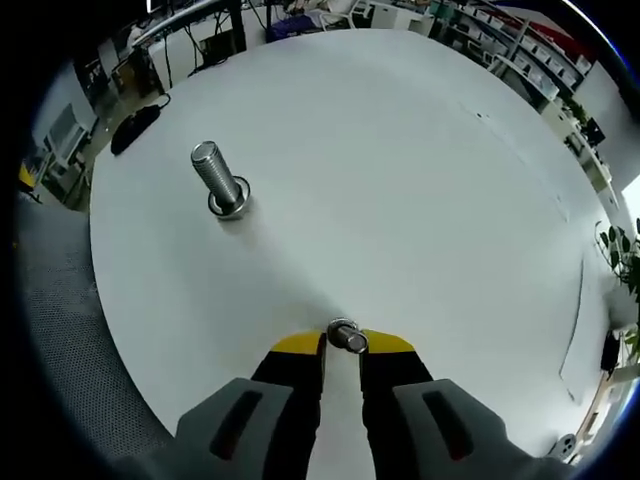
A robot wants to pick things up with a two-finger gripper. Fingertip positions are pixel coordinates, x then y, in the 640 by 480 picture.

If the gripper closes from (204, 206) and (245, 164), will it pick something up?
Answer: Yes

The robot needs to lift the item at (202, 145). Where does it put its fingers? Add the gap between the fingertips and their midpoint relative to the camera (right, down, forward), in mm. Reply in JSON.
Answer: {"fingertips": [[195, 199], [244, 164]], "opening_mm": 42, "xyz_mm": [-77, -40, 127]}

